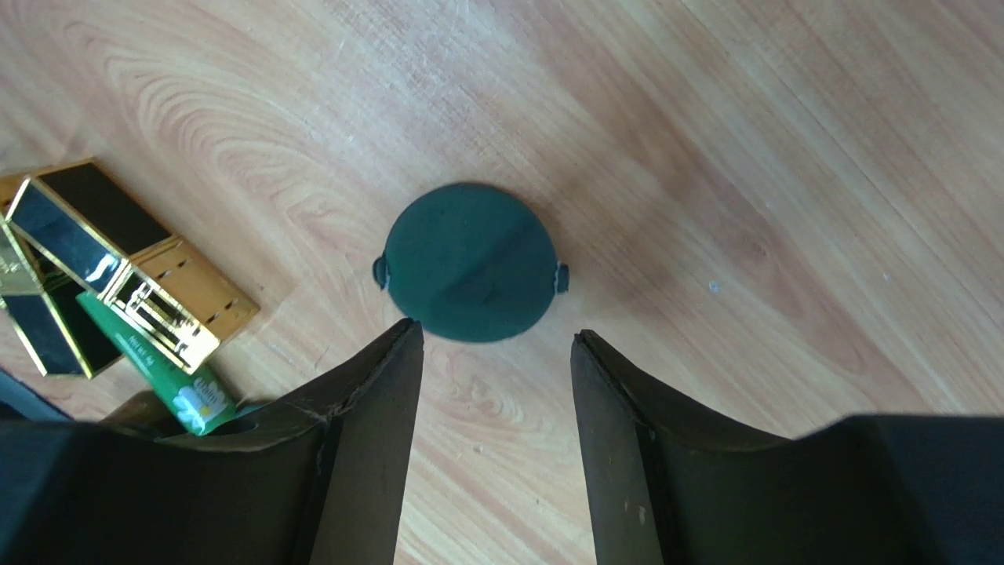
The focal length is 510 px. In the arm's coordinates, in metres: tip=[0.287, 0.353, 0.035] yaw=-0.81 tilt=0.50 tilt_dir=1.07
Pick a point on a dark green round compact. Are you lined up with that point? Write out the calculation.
Dark green round compact: at (472, 275)
Spot straight below the gripper: (498, 324)
Offset right in the image: about -0.007 m
Offset up in the image: about 0.017 m
Image right, in the arm's axes = (cos(yaw), sin(yaw)) = (cos(-0.81), sin(-0.81)) = (0.689, -0.724)
Image up, in the arm's axes = (-sin(yaw), cos(yaw)) = (0.724, 0.689)
Move = offset right * image right + offset up * image up = -0.007 * (0.689, -0.724) + 0.017 * (0.724, 0.689) = (0.007, 0.017) m
Goal = tip + move = (0.287, 0.353) + (0.007, 0.017) = (0.294, 0.370) m
Distance to move = sqrt(0.007^2 + 0.017^2) = 0.018 m
Lined up (within 0.02 m)? 0.018 < 0.02, so yes
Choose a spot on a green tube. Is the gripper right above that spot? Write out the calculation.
Green tube: at (193, 395)
Spot straight below the gripper: (498, 324)
Offset right in the image: about -0.115 m
Offset up in the image: about -0.038 m
Image right, in the arm's axes = (cos(yaw), sin(yaw)) = (cos(-0.81), sin(-0.81)) = (0.689, -0.724)
Image up, in the arm's axes = (-sin(yaw), cos(yaw)) = (0.724, 0.689)
Move = offset right * image right + offset up * image up = -0.115 * (0.689, -0.724) + (-0.038) * (0.724, 0.689) = (-0.107, 0.057) m
Goal = tip + move = (0.287, 0.353) + (-0.107, 0.057) = (0.180, 0.410) m
Distance to move = sqrt((-0.107)^2 + 0.057^2) = 0.121 m
Lined up (within 0.02 m)? 0.121 >= 0.02, so no
